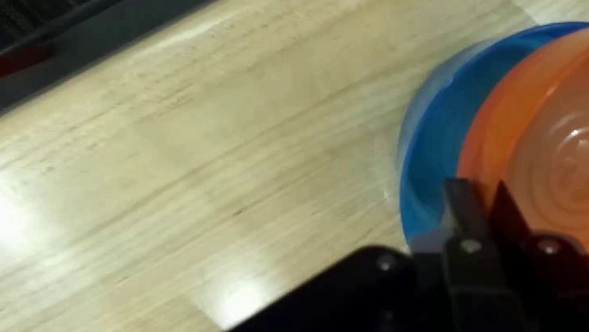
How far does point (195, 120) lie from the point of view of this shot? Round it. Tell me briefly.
Roughly 9 inches.

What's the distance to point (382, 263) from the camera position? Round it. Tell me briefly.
About 5 inches from the camera.

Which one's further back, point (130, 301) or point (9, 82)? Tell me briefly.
Farther: point (9, 82)

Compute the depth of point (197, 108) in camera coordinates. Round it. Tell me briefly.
Somewhere near 9 inches.

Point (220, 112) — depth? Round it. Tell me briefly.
Approximately 9 inches.

